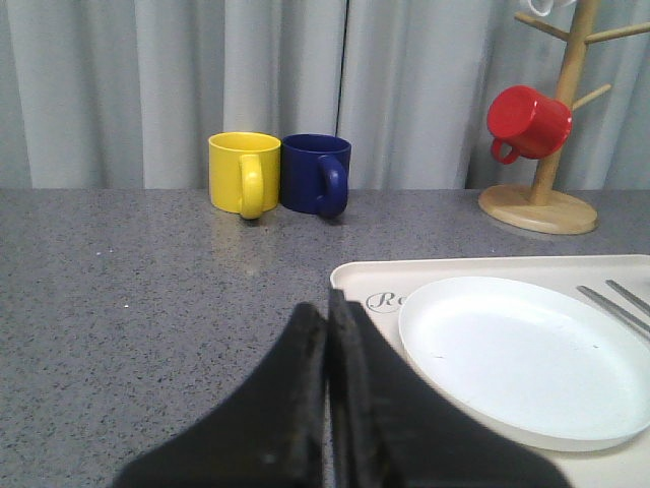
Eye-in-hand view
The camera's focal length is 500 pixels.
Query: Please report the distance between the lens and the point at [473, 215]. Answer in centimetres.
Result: 65.6 centimetres.
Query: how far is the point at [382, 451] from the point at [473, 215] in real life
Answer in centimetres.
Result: 62.3 centimetres
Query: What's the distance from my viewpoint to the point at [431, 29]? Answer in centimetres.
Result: The point at [431, 29] sits about 65.0 centimetres away.
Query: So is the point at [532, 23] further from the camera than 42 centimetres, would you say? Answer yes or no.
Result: Yes.
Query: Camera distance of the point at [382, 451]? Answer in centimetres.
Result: 6.3 centimetres, roughly.
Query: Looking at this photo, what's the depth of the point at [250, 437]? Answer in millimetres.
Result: Approximately 64 millimetres.
